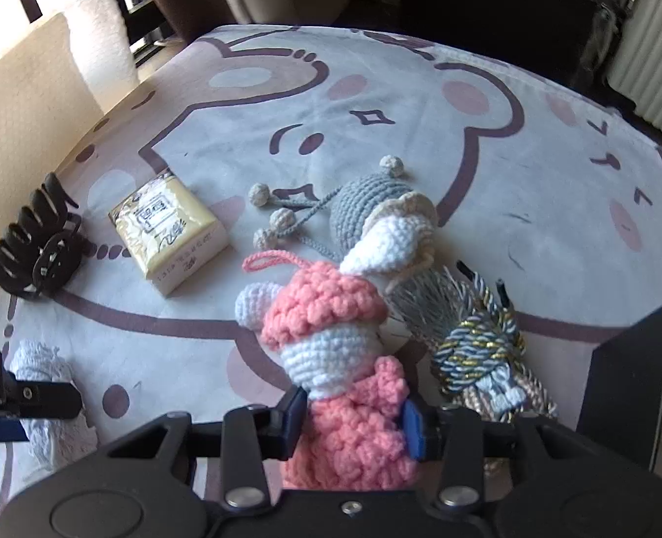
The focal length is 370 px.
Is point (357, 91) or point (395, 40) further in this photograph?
point (395, 40)

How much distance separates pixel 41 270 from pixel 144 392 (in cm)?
11.9

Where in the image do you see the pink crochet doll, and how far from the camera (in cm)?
(337, 344), 12.3 cm

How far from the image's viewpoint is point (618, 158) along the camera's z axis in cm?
25.2

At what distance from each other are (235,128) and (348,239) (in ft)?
0.556

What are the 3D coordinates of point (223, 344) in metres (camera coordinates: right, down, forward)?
(-0.058, 0.039, 0.188)

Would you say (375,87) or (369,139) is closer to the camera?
(369,139)

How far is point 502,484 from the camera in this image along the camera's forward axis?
5.03 inches

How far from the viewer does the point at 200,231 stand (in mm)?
197

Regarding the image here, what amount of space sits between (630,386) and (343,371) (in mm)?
133

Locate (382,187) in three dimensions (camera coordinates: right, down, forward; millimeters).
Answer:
(25, -40, 175)

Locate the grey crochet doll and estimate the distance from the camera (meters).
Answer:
[364,207], 0.170 meters

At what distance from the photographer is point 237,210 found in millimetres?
232

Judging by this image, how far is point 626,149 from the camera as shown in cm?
25.6

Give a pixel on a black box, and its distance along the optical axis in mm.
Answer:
[627, 379], 122 mm

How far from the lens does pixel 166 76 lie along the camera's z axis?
0.352 meters

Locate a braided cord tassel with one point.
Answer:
(480,349)

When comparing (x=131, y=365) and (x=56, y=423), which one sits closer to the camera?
(x=56, y=423)

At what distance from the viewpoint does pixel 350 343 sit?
124 mm

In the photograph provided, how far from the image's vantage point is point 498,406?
133 mm

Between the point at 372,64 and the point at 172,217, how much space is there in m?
0.240
